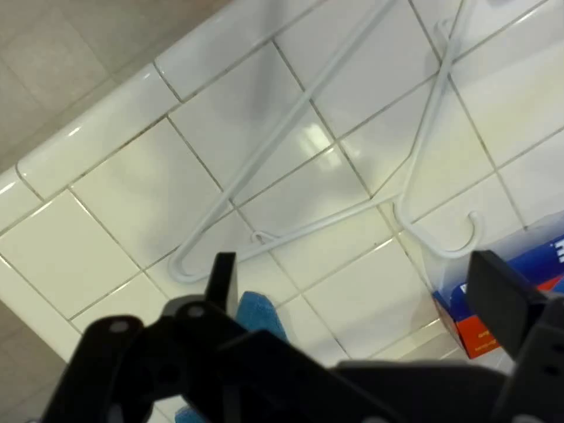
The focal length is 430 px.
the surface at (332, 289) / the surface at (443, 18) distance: 26.7 centimetres
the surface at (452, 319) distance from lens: 40.8 centimetres
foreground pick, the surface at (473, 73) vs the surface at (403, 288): the surface at (473, 73)
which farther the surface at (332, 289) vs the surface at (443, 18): the surface at (332, 289)
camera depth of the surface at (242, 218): 41.1 centimetres
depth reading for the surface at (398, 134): 39.4 centimetres
